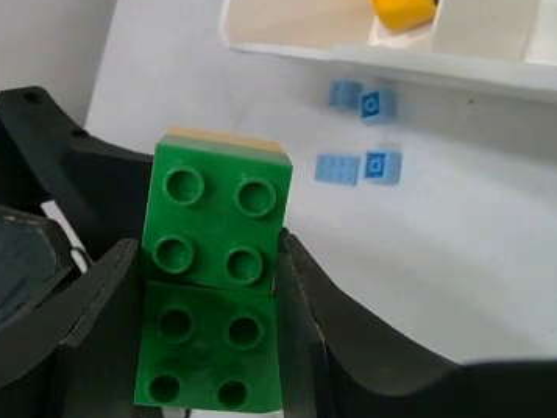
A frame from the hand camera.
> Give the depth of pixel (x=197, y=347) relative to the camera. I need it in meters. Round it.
Around 0.14 meters.
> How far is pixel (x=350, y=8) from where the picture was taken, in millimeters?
Around 331 millimeters.
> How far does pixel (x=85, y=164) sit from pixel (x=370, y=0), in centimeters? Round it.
Around 19 centimeters.
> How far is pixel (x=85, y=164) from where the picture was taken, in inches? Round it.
Around 9 inches.
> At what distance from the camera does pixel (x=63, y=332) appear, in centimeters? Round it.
Around 9 centimeters.
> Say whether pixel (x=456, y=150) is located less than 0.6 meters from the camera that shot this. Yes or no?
Yes.
